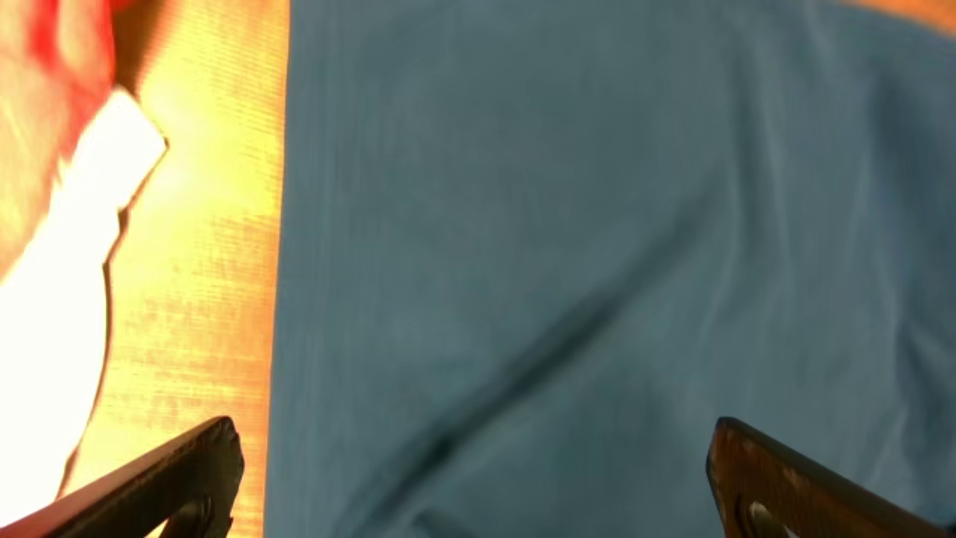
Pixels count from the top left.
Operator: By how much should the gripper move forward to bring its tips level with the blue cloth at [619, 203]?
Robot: 174 mm
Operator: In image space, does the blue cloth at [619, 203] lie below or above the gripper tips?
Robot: above
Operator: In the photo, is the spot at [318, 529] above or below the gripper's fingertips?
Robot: below
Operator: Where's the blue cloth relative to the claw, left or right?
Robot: right
